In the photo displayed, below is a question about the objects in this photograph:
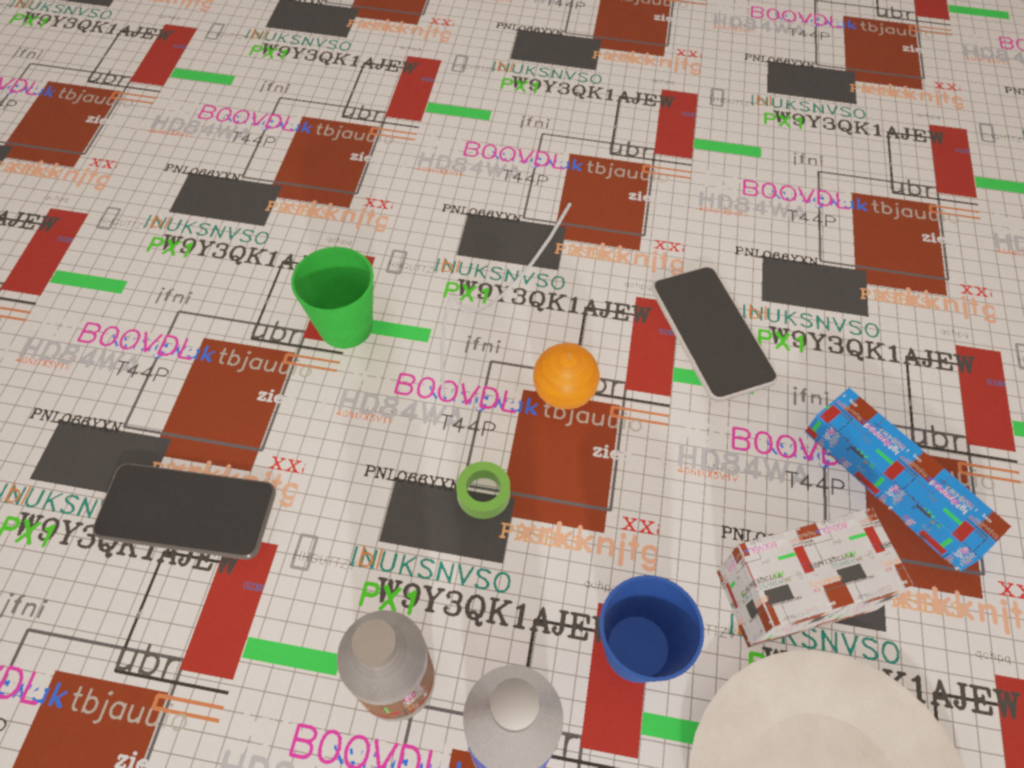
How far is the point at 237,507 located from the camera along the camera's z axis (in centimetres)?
74.3

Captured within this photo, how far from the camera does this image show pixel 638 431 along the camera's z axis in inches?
31.42

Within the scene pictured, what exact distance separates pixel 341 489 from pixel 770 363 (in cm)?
45.0

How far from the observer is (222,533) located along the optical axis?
0.730 metres

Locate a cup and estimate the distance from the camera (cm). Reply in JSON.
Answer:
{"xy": [650, 629], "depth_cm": 69.7}

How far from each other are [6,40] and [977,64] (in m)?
1.304

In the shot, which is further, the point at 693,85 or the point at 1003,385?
the point at 693,85

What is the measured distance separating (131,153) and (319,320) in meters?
0.400

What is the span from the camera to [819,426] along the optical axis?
0.775 metres

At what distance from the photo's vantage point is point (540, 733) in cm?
51.6

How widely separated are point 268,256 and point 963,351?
0.759 meters

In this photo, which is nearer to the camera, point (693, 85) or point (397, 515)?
point (397, 515)

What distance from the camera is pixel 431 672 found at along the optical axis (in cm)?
64.0

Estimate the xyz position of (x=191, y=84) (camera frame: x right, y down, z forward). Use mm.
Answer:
(-414, -387, 1042)

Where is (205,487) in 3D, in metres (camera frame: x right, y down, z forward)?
(-0.286, 0.097, 0.753)

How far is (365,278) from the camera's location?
0.816m

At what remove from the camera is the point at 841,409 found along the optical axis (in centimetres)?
77.0
